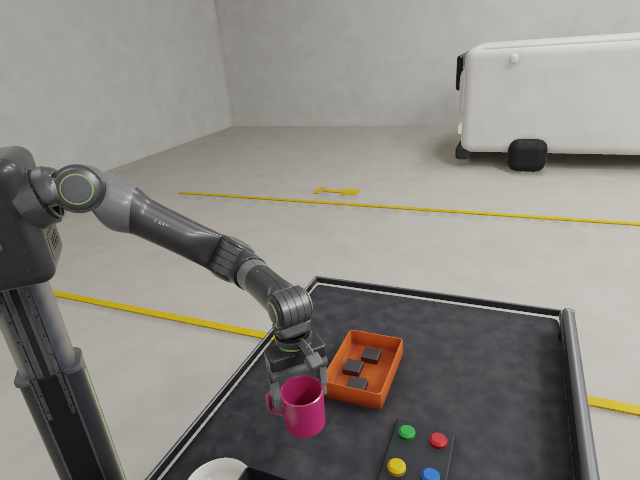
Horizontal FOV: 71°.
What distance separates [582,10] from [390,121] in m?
3.515

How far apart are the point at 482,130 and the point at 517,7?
3.230 meters

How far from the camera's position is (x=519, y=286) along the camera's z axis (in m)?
3.183

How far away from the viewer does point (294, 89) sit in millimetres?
9434

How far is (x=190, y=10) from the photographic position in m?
8.711

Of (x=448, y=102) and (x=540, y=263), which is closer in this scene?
(x=540, y=263)

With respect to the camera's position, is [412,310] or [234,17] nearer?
[412,310]

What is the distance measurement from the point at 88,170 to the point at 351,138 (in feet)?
24.563

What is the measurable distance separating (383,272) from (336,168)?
3.137 m

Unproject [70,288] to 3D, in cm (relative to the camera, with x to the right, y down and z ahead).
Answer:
(-201.8, 39.2, 366.1)

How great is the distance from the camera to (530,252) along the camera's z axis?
3.636 metres

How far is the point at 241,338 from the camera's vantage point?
2866mm

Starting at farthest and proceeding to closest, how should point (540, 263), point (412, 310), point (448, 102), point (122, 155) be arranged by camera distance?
point (448, 102) → point (122, 155) → point (540, 263) → point (412, 310)

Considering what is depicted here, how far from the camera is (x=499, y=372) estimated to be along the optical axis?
3.725 ft

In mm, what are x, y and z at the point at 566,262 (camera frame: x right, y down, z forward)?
(1876, 171, 3444)

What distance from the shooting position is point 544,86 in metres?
5.176

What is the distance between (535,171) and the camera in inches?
216.18

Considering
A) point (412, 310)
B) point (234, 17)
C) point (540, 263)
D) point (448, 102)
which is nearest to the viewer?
point (412, 310)

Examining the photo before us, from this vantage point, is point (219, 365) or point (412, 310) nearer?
point (412, 310)

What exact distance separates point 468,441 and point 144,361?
2262 millimetres

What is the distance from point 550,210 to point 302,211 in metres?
2.479

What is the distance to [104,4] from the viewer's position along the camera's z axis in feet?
22.781

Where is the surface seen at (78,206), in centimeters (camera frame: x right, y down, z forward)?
(-49.1, -6.8, 92.1)
